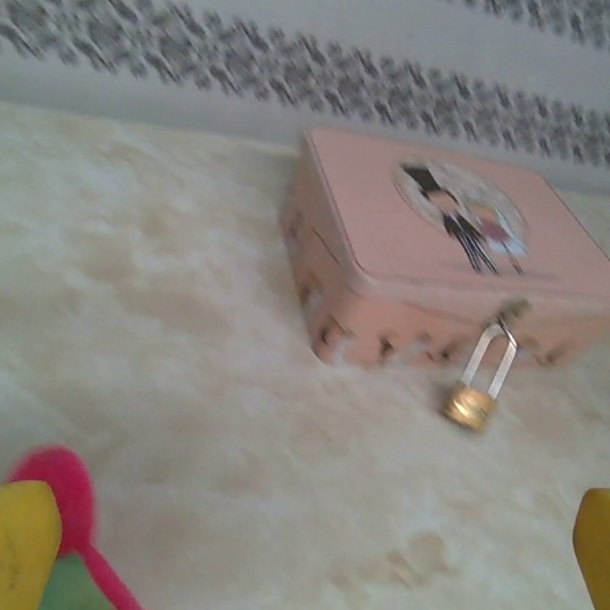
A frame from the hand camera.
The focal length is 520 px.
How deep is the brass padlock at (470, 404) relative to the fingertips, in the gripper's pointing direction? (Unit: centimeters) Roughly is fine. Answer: 23 cm
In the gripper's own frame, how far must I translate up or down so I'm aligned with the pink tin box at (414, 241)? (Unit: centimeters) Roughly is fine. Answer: 3 cm down
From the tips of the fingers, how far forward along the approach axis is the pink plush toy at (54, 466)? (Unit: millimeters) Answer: 85 mm
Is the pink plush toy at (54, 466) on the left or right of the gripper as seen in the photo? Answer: left
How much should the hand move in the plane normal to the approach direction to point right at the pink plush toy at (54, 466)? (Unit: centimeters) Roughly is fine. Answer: 10 cm to the left, then 7 cm down
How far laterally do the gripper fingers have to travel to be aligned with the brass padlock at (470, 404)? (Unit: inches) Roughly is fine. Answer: 4 in to the right
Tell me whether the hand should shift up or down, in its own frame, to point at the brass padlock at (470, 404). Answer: down
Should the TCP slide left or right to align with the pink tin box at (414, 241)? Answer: right
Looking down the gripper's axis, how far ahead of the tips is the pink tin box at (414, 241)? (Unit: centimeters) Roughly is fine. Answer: 27 cm
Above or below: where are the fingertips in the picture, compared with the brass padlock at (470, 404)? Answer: below
